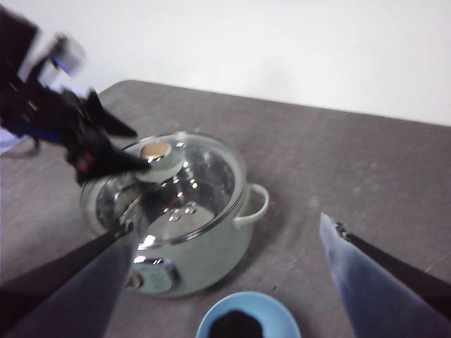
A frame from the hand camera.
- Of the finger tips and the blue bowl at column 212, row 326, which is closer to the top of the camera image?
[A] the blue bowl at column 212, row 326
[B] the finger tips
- B
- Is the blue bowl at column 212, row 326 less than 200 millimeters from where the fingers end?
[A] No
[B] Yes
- A
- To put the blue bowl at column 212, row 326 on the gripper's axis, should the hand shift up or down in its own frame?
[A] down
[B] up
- A
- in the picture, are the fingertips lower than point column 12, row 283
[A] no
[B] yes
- A
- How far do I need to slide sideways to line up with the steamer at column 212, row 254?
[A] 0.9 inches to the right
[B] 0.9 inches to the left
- B
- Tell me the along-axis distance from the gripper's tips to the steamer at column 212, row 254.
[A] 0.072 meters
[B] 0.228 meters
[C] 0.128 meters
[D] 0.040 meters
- B
